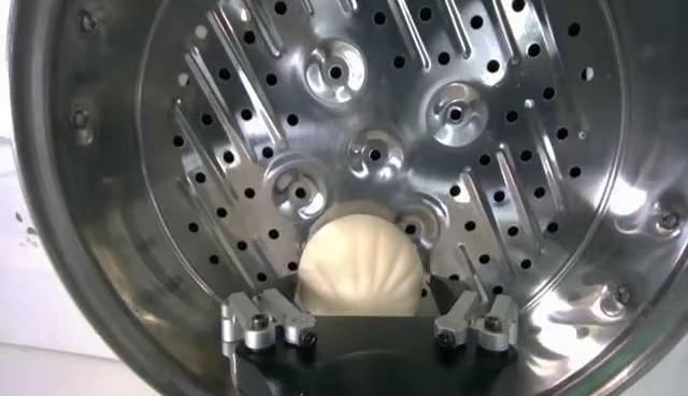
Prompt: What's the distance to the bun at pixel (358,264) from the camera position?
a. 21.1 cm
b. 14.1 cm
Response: a

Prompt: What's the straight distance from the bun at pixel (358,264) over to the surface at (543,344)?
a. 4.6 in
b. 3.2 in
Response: a

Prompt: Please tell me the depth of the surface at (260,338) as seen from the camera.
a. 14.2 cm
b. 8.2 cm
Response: a

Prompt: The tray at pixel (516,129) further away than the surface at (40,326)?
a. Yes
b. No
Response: b

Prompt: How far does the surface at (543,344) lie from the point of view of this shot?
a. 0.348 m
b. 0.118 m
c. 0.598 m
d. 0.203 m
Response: d

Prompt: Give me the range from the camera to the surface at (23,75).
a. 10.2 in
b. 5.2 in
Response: b

